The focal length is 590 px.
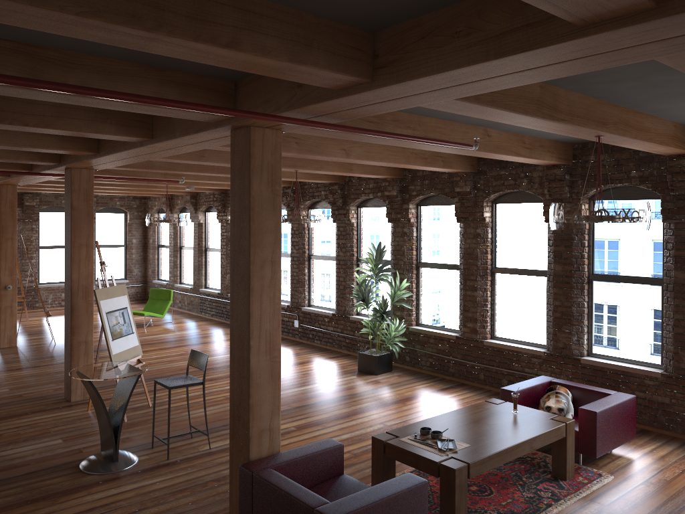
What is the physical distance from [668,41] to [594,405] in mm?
4363

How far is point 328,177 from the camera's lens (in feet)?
34.7

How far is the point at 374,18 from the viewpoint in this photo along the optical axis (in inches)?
118

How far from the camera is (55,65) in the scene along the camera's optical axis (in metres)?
3.54

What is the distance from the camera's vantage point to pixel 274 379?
15.0 feet

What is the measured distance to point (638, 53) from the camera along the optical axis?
2.53 metres

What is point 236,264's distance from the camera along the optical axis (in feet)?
15.0

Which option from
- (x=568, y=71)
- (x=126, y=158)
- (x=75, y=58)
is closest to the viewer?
(x=568, y=71)

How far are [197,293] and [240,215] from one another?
11420 millimetres

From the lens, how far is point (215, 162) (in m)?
7.50

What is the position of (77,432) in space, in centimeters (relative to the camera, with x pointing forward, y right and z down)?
(668, -298, 228)

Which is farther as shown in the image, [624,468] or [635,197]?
[635,197]

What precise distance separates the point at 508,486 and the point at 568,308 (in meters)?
2.99

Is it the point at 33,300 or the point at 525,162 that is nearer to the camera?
the point at 525,162

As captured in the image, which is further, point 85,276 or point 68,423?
point 85,276

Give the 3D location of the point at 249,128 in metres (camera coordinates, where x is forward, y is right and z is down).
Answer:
(4.42, -0.70, -0.76)

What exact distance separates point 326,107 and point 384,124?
1.69 m

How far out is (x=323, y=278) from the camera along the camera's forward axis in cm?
1167

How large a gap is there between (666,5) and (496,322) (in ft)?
22.9

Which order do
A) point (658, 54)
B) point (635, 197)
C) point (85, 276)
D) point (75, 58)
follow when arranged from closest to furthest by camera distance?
point (658, 54) → point (75, 58) → point (635, 197) → point (85, 276)

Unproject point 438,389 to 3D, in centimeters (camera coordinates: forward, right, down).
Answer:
(846, 137, 229)

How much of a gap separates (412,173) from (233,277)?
18.1 feet

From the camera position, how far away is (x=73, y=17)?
224cm
